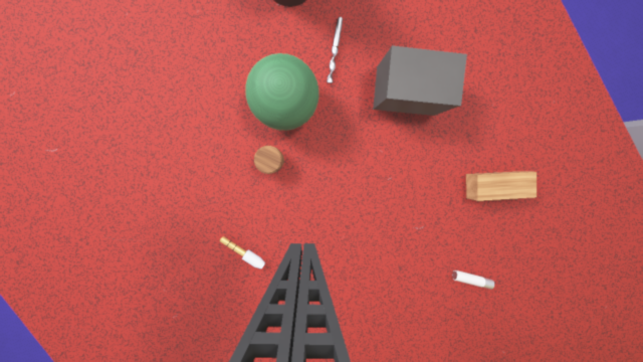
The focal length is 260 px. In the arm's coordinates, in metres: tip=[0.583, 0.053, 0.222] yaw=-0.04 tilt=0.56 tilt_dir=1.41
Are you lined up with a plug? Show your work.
Plug: at (246, 255)
Spot straight below the gripper: (305, 194)
Error right in the picture: about -0.062 m
Error up in the picture: about -0.063 m
Picture right, in the arm's axes = (cos(yaw), sin(yaw)) = (cos(-0.04), sin(-0.04)) = (0.999, -0.040)
Picture up, in the arm's axes = (-sin(yaw), cos(yaw)) = (0.040, 0.999)
Move = error right * picture right + error up * picture up = -0.062 * (0.999, -0.040) + (-0.063) * (0.040, 0.999) = (-0.064, -0.060) m
Target = tip + move = (0.583, 0.053) + (-0.064, -0.060) = (0.519, -0.007) m
Length of the move = sqrt((-0.064)^2 + (-0.060)^2) = 0.088 m
Lined up (within 0.02 m)? 0.088 >= 0.02, so no
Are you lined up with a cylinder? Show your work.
Cylinder: at (268, 159)
Spot straight below the gripper: (305, 194)
Error right in the picture: about -0.036 m
Error up in the picture: about 0.038 m
Picture right, in the arm's axes = (cos(yaw), sin(yaw)) = (cos(-0.04), sin(-0.04)) = (0.999, -0.040)
Picture up, in the arm's axes = (-sin(yaw), cos(yaw)) = (0.040, 0.999)
Move = error right * picture right + error up * picture up = -0.036 * (0.999, -0.040) + 0.038 * (0.040, 0.999) = (-0.034, 0.039) m
Target = tip + move = (0.583, 0.053) + (-0.034, 0.039) = (0.549, 0.092) m
Length of the move = sqrt((-0.034)^2 + 0.039^2) = 0.052 m
Lined up (within 0.02 m)? 0.052 >= 0.02, so no
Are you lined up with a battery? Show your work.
Battery: at (473, 280)
Spot straight below the gripper: (305, 194)
Error right in the picture: about 0.184 m
Error up in the picture: about -0.095 m
Picture right, in the arm's axes = (cos(yaw), sin(yaw)) = (cos(-0.04), sin(-0.04)) = (0.999, -0.040)
Picture up, in the arm's axes = (-sin(yaw), cos(yaw)) = (0.040, 0.999)
Move = error right * picture right + error up * picture up = 0.184 * (0.999, -0.040) + (-0.095) * (0.040, 0.999) = (0.180, -0.102) m
Target = tip + move = (0.583, 0.053) + (0.180, -0.102) = (0.763, -0.049) m
Length of the move = sqrt(0.180^2 + (-0.102)^2) = 0.207 m
Lined up (within 0.02 m)? 0.207 >= 0.02, so no
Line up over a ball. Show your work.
Ball: at (282, 92)
Spot straight below the gripper: (305, 194)
Error right in the picture: about -0.017 m
Error up in the picture: about 0.090 m
Picture right, in the arm's axes = (cos(yaw), sin(yaw)) = (cos(-0.04), sin(-0.04)) = (0.999, -0.040)
Picture up, in the arm's axes = (-sin(yaw), cos(yaw)) = (0.040, 0.999)
Move = error right * picture right + error up * picture up = -0.017 * (0.999, -0.040) + 0.090 * (0.040, 0.999) = (-0.013, 0.091) m
Target = tip + move = (0.583, 0.053) + (-0.013, 0.091) = (0.570, 0.144) m
Length of the move = sqrt((-0.013)^2 + 0.091^2) = 0.092 m
Lined up already (within 0.02 m)? 0.092 >= 0.02, so no
